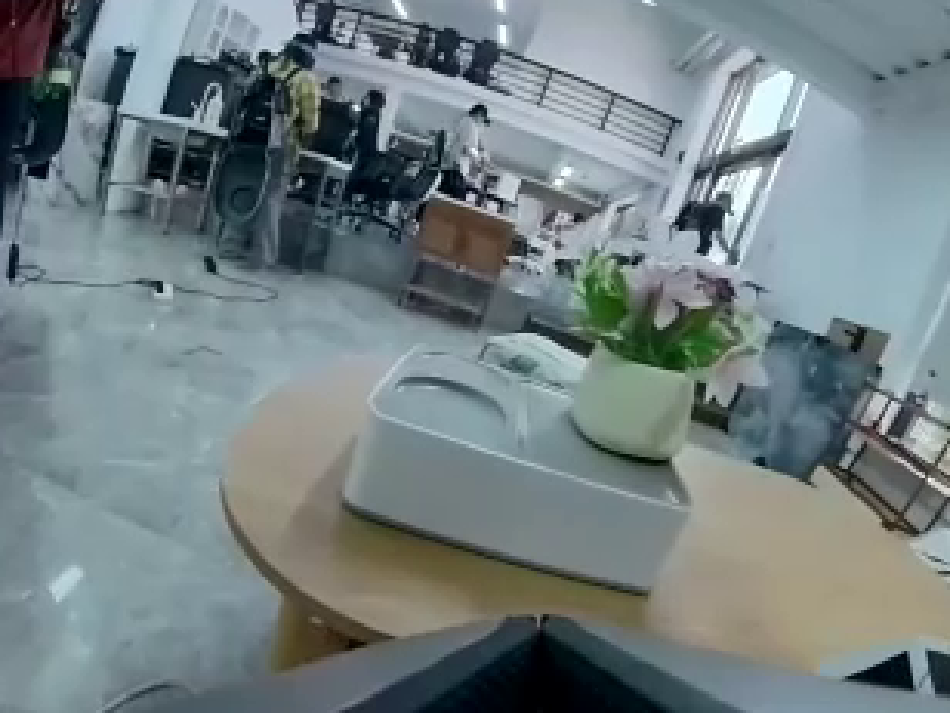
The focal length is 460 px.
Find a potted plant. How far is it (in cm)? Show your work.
Position in the image: (636, 393)
Edges: (664, 459), (674, 259)
Size in pixels = sqrt((674 - 664)^2 + (459 - 259)^2) = 200 px
Physical size: about 17.0 cm
Depth = focal length * physical size / size in pixels = 460 * 17.0 / 200 = 39.1 cm
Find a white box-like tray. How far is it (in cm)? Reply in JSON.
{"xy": [519, 470], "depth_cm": 31.3}
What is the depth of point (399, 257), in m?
3.199
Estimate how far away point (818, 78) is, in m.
2.731
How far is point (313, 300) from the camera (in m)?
2.371
